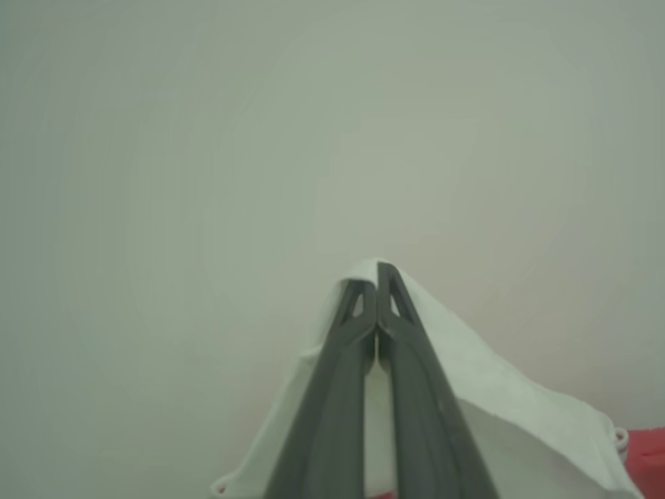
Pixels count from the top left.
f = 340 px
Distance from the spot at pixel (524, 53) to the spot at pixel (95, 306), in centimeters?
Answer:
45.5cm
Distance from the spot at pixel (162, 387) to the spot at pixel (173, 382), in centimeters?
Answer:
0.8cm
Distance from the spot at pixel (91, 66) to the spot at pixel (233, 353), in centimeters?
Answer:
26.2cm
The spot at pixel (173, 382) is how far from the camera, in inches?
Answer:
9.6in
